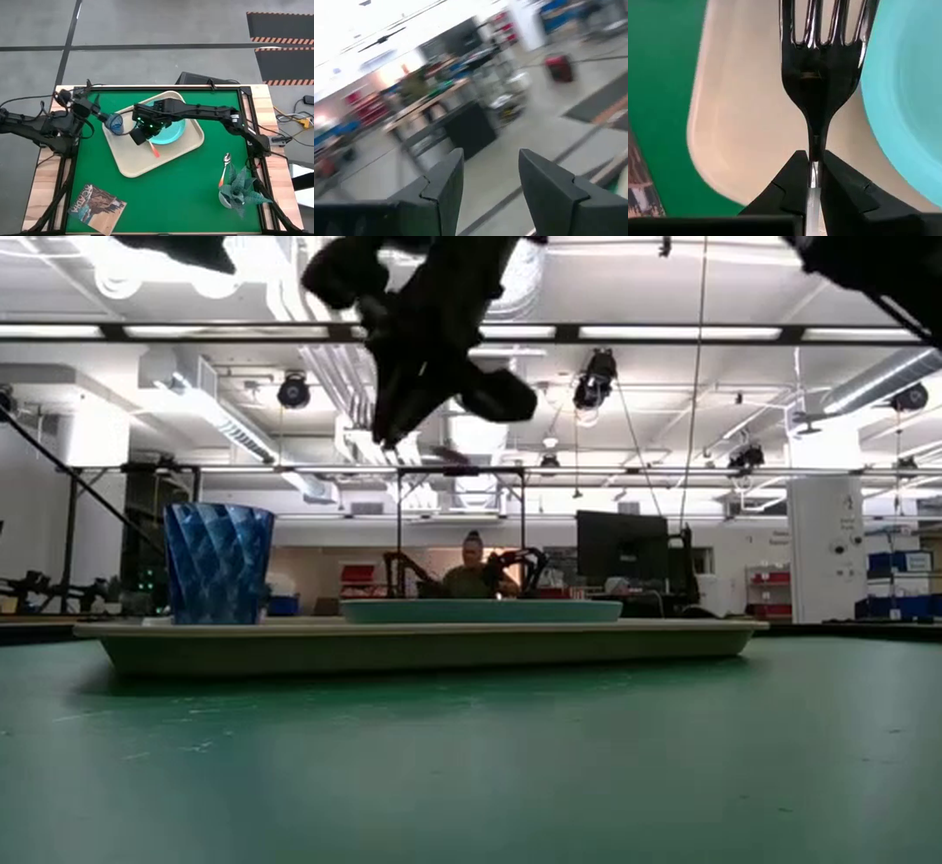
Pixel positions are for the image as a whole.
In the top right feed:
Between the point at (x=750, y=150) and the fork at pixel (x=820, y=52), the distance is 225 mm.
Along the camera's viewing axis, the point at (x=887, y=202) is 63 mm out.
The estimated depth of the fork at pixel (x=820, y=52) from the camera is 91 mm.
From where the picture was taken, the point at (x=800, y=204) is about 63 mm away.
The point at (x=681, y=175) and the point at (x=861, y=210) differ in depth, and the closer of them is the point at (x=861, y=210).
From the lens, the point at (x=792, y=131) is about 280 mm away.
